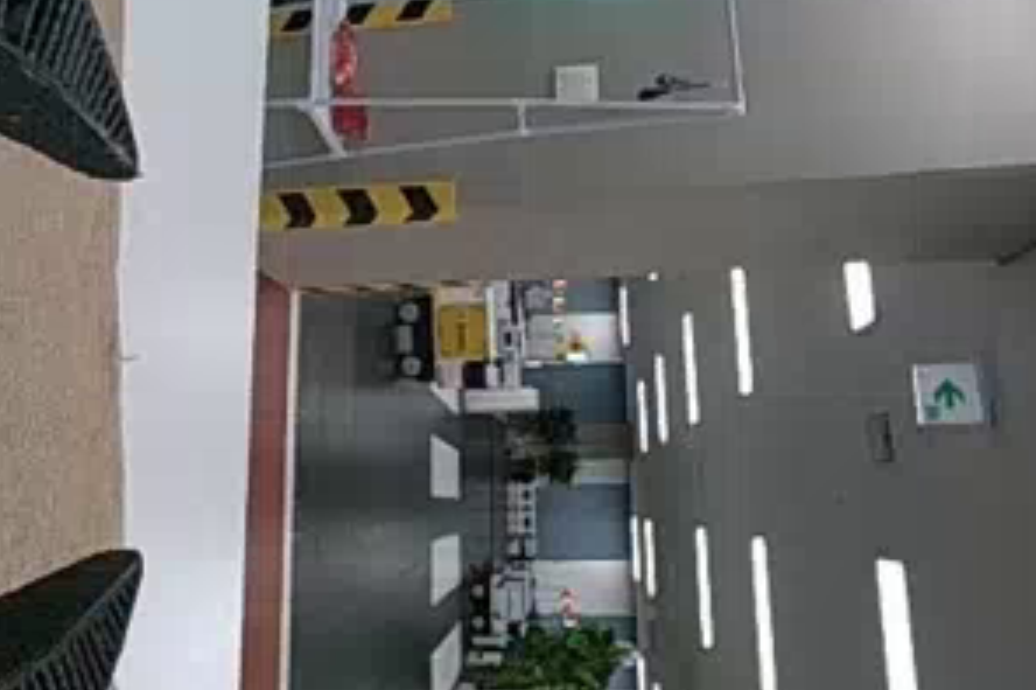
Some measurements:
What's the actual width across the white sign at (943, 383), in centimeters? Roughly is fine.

23 centimeters

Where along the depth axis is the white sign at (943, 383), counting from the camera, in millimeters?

2809 millimeters

